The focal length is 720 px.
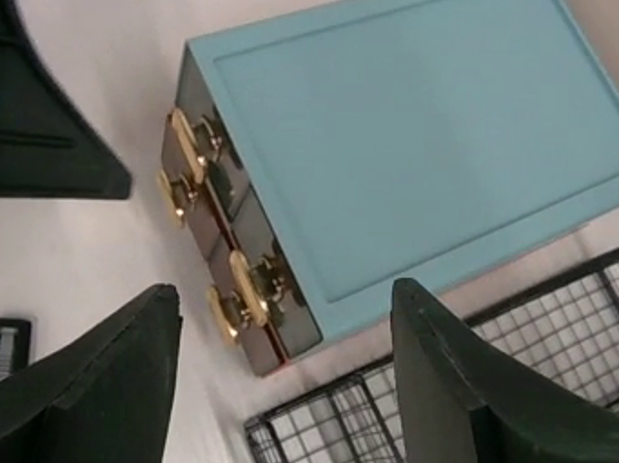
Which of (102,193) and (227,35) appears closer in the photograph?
(102,193)

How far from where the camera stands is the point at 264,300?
0.350 metres

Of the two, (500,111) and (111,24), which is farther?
(111,24)

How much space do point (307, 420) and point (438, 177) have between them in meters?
0.183

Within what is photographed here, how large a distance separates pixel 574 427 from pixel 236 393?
39.1 centimetres

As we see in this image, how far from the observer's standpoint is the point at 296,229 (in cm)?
33.6

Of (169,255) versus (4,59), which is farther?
(169,255)

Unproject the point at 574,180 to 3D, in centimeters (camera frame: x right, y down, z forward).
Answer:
(14.4, -2.8, 38.8)

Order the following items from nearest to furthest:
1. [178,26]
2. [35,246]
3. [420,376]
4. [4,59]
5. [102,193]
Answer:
[420,376]
[4,59]
[102,193]
[35,246]
[178,26]

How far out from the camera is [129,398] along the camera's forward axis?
106 millimetres

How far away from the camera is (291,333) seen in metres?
0.361

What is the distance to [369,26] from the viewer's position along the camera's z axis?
0.384m

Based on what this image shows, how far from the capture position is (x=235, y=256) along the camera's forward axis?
360mm

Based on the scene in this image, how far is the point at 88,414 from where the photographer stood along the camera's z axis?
88 millimetres

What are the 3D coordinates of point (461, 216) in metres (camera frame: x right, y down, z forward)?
(0.077, -0.008, 0.363)

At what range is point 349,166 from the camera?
13.96 inches

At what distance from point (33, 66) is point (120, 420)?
0.721 ft

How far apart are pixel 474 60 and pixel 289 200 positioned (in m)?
0.141

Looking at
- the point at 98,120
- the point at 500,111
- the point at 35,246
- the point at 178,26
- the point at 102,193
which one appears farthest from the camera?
the point at 178,26

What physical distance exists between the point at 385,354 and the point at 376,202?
0.158 m

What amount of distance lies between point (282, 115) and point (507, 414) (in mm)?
286

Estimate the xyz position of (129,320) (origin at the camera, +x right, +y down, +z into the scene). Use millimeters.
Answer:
(-30, 15, 120)

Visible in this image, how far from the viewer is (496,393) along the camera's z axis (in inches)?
3.44
